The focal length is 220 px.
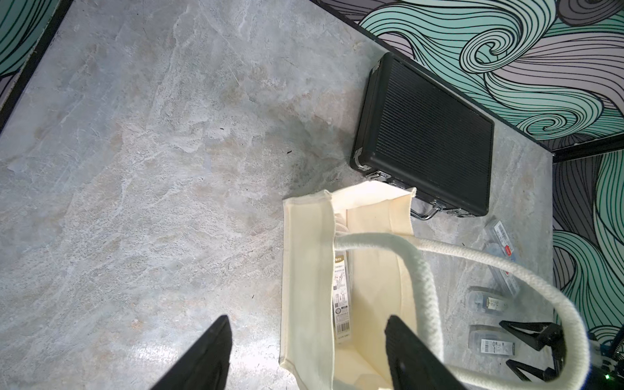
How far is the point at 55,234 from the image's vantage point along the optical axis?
266 millimetres

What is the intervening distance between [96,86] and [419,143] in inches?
20.19

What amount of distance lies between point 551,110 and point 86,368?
107.0 cm

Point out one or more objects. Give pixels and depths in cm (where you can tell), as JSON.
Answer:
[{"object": "labelled case", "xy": [341, 296], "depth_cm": 33.0}, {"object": "rope handle", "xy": [428, 290]}]

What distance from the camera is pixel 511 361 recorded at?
1.545 ft

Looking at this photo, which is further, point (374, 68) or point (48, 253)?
point (374, 68)

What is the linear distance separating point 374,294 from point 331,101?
1.077ft

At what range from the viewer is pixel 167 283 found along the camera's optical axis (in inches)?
11.74

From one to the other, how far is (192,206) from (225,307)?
0.146m

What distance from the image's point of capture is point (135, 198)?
298 millimetres

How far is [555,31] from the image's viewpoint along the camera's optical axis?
0.431m

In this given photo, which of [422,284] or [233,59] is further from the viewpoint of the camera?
[233,59]

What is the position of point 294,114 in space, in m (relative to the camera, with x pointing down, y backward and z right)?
(-0.142, -0.394, -0.024)

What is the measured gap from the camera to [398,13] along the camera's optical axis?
0.460 metres

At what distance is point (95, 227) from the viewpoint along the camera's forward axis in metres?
0.280

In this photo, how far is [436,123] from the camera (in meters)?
0.430

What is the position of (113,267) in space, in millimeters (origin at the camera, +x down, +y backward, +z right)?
(83, -281, -251)

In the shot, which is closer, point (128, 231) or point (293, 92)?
point (128, 231)
